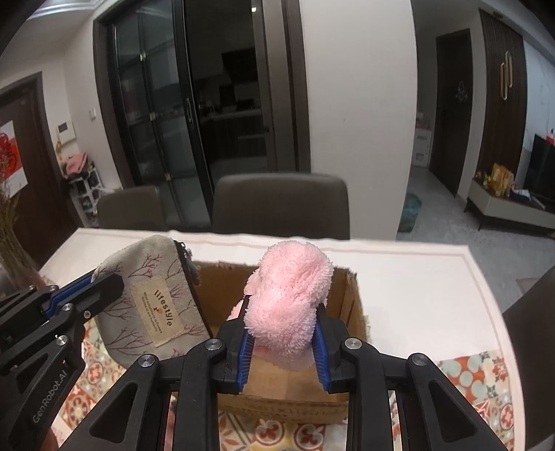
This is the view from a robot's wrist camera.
(1) Which is closer to the camera if you compare point (368, 222) and point (401, 189)?
Solution: Looking at point (368, 222) and point (401, 189), what sits nearer the lens is point (401, 189).
(2) how far is point (137, 75) from point (368, 222) in real life
Solution: The vector from point (368, 222) to point (137, 75) has a length of 195 cm.
(3) Can you see whether point (323, 85) or point (430, 113) is farther from the camera?
Solution: Seen from the camera, of point (323, 85) and point (430, 113) the further one is point (430, 113).
(4) Roughly how far is point (430, 113) from point (198, 196) in the actual scene?
Solution: The real-world distance between point (430, 113) and point (198, 196) is approximately 328 cm.
